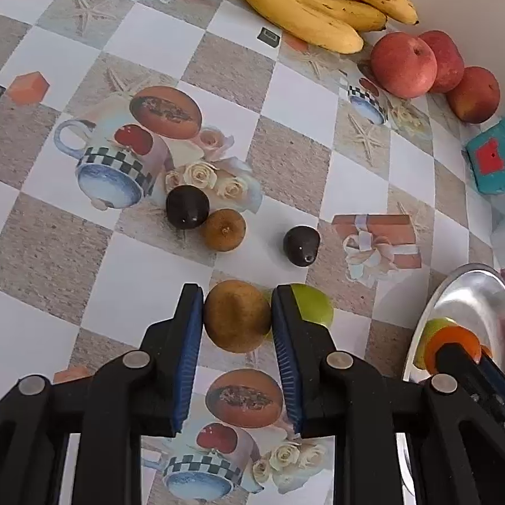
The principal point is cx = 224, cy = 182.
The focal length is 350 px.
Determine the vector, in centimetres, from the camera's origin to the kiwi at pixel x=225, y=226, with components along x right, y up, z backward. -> (-0.4, -1.4, -20.4)
